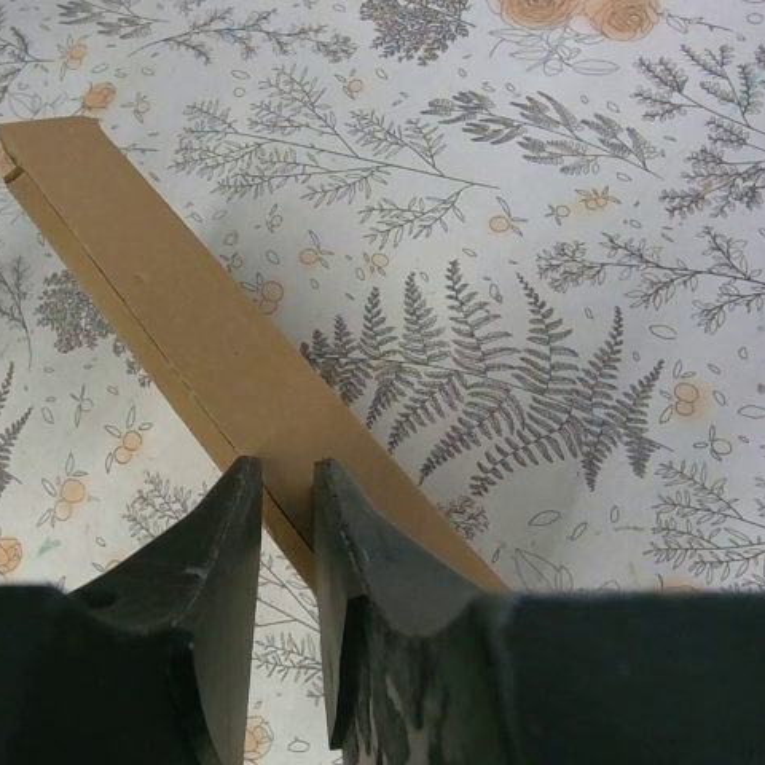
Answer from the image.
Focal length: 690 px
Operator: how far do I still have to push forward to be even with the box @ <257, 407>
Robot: 0.018m
